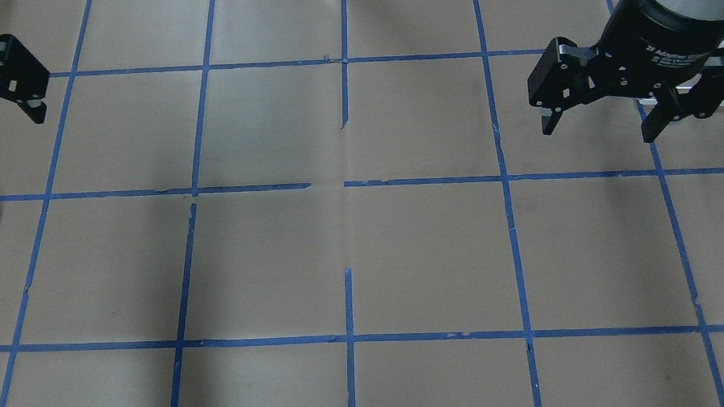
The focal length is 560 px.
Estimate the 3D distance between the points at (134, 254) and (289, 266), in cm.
24.1
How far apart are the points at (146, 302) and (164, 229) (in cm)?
11.4
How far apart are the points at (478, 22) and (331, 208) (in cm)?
43.7
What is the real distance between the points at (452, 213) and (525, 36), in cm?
36.3
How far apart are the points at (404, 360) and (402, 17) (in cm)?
60.0
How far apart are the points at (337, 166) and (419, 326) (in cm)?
27.9
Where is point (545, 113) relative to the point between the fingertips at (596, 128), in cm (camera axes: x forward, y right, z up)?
-2.1, -5.6, 1.1
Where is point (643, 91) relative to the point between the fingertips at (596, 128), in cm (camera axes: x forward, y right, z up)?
-6.9, 0.6, 2.3
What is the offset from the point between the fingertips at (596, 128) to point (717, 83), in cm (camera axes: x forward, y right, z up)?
-8.9, 5.3, 2.5
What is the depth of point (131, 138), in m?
0.942
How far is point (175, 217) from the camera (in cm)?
87.4
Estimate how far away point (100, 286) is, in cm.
83.4
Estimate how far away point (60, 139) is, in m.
0.946
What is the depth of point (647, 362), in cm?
74.9
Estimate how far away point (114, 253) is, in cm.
85.9
